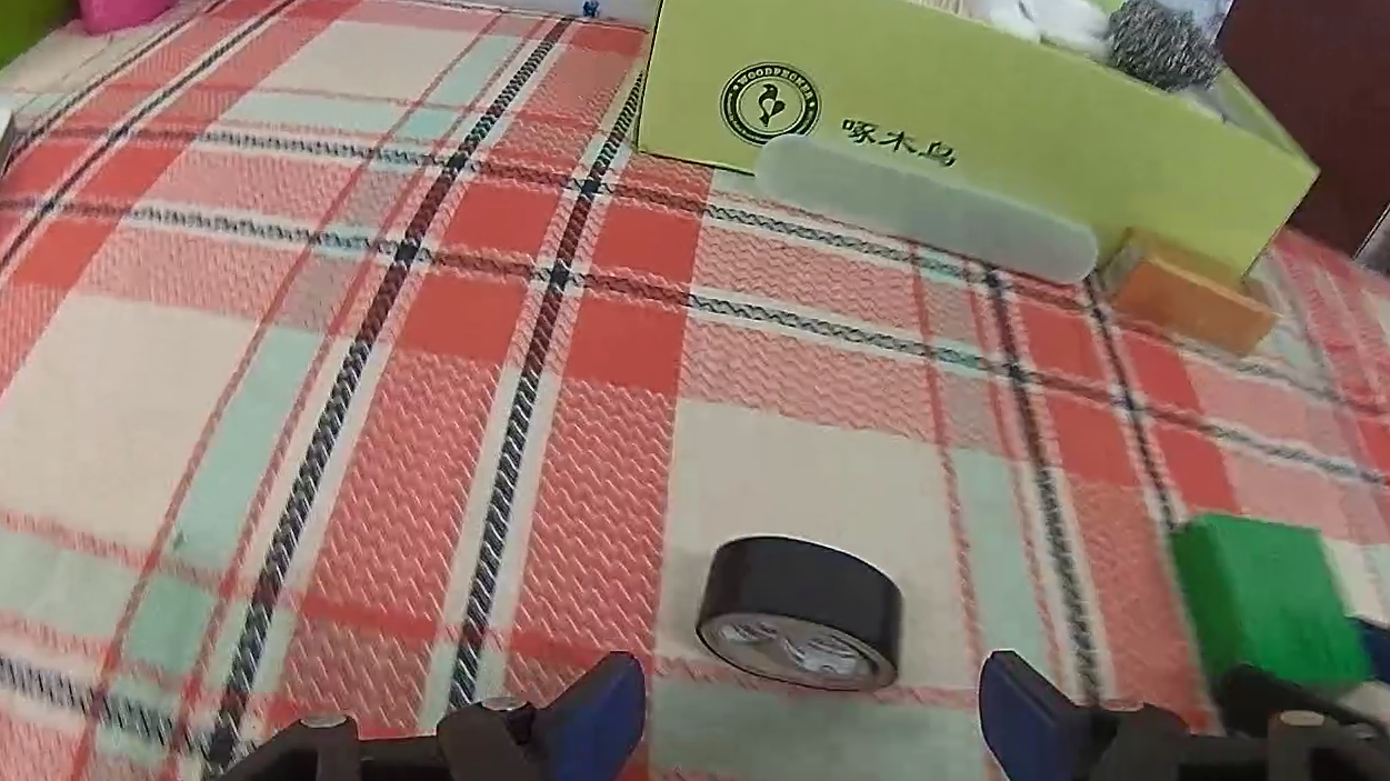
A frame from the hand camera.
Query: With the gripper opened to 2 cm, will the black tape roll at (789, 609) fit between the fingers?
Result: No
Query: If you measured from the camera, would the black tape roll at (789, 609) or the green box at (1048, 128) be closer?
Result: The black tape roll is nearer.
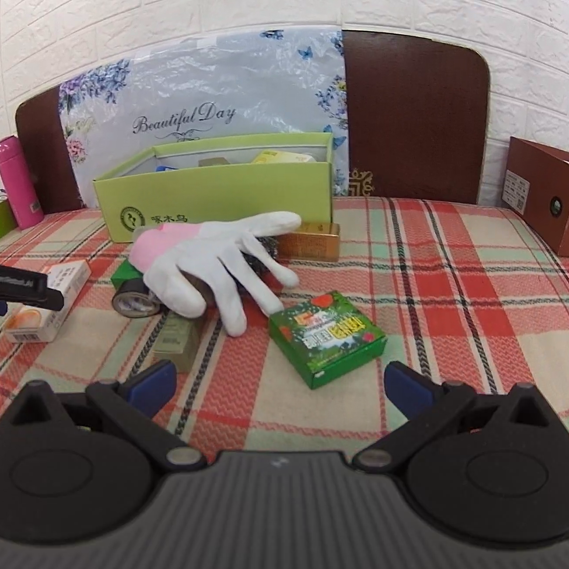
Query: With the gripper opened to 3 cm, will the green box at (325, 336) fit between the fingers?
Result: No
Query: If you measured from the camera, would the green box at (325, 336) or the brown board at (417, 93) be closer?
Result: The green box is nearer.
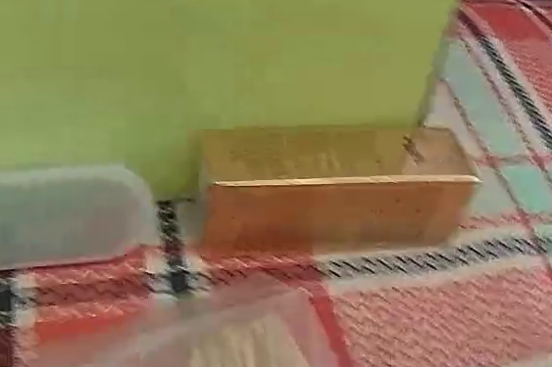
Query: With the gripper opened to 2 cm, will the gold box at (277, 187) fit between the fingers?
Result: No
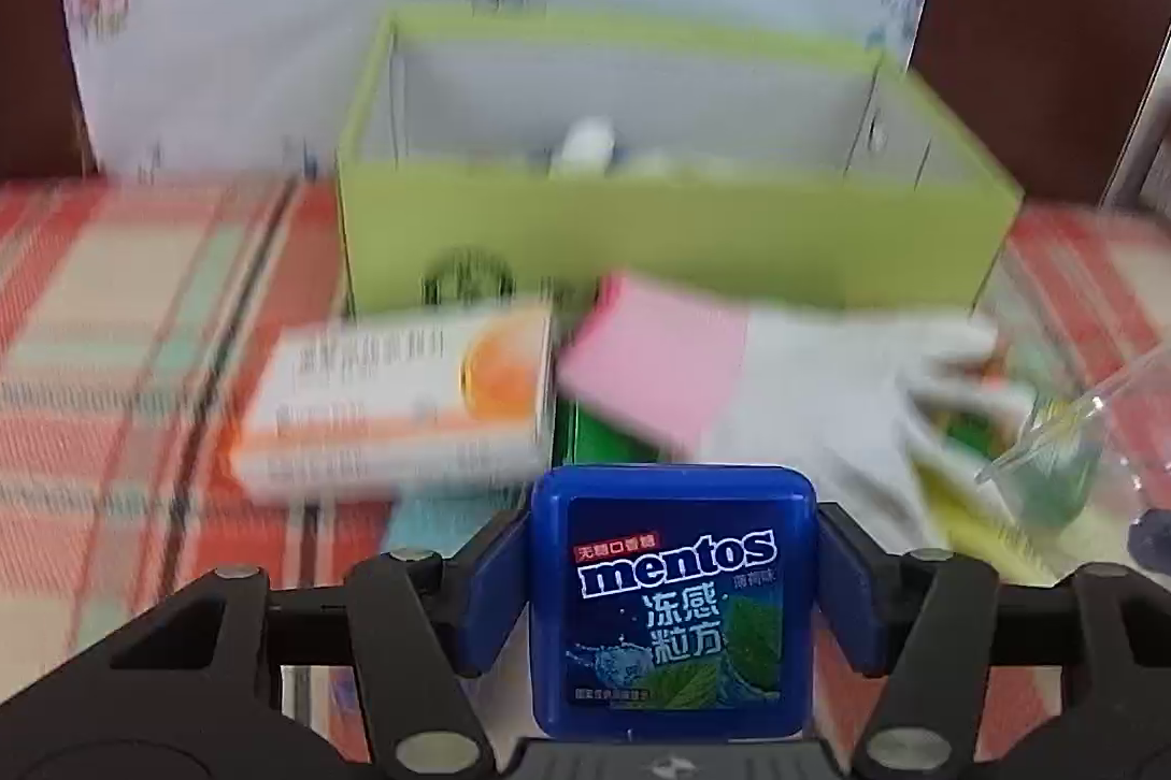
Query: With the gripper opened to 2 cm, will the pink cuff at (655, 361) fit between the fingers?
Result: No
